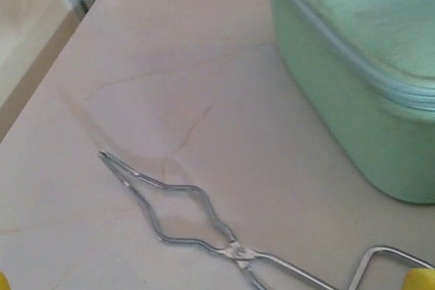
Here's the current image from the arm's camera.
[request] Current distance from fingertips to the green case seen at column 394, row 59?
[reply] around 0.15 m
